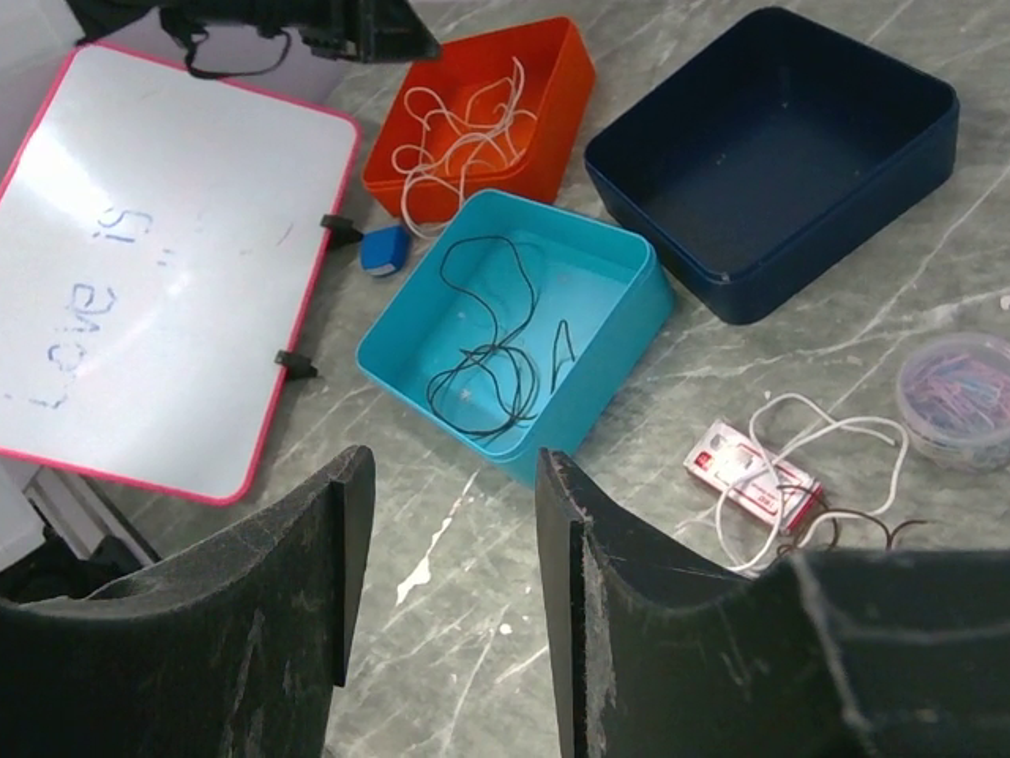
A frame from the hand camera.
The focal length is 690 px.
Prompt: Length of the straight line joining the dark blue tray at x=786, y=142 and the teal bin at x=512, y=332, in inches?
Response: about 10 in

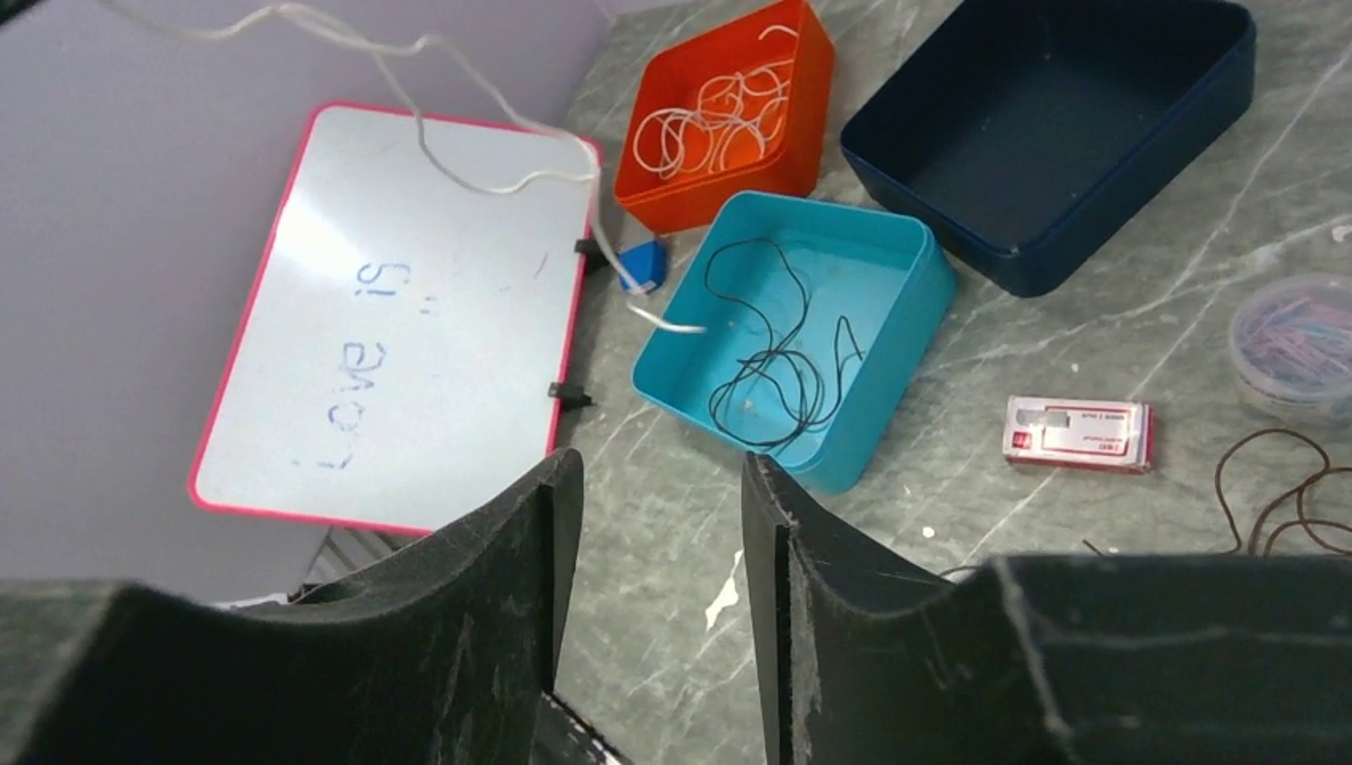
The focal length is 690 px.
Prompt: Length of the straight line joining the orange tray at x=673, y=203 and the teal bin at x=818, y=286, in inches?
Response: about 7 in

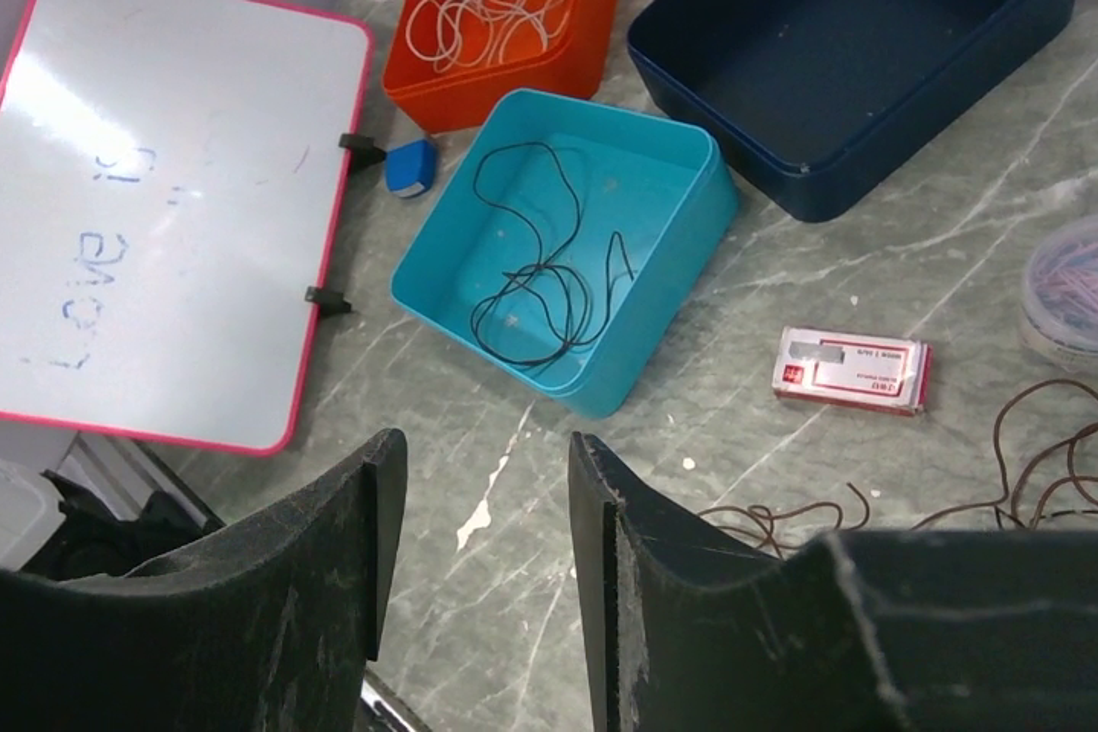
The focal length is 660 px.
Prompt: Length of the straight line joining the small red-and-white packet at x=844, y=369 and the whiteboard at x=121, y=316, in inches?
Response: about 21 in

